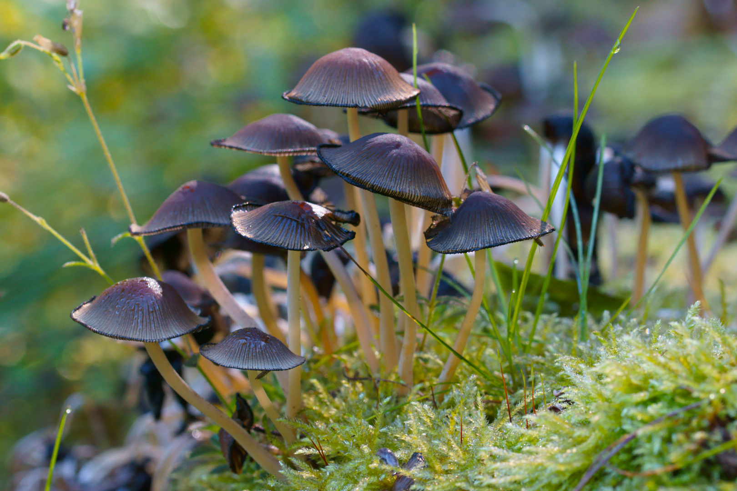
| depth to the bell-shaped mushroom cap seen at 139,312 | 134 millimetres. |
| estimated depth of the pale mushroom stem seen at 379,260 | 165 millimetres. |
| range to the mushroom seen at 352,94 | 142 millimetres. |
